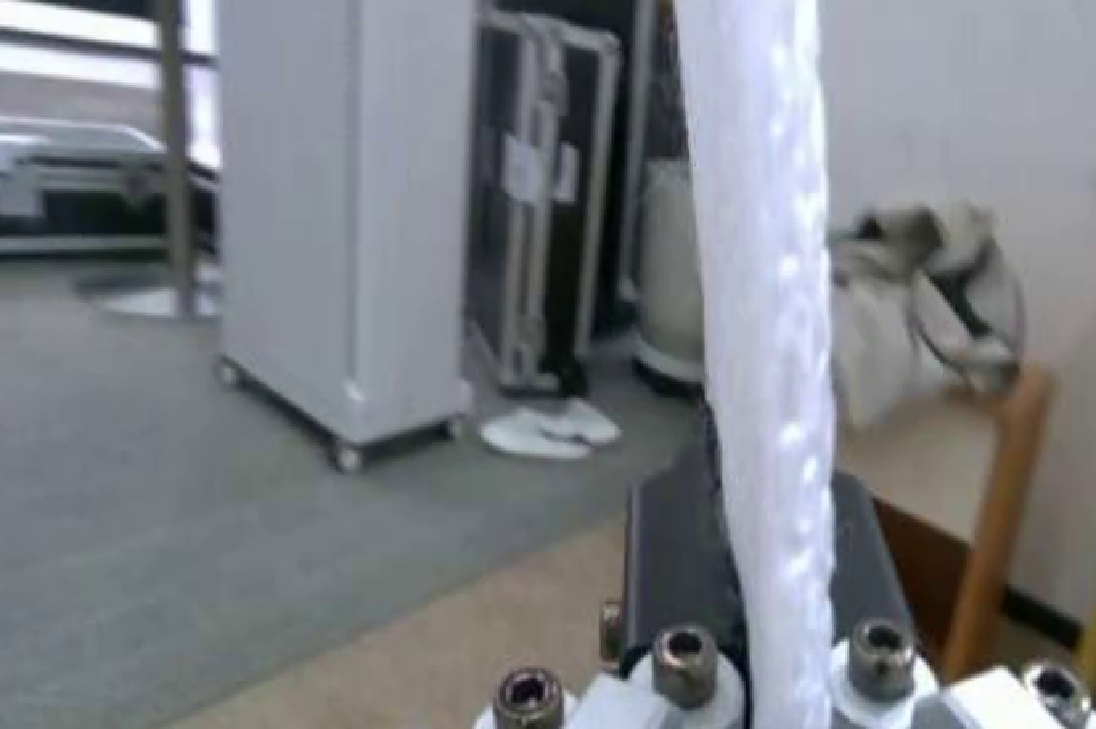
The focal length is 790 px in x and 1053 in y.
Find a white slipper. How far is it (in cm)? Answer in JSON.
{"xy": [518, 435], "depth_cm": 188.2}
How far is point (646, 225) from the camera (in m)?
2.323
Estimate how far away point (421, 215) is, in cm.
166.4
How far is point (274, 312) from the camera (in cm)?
174.4
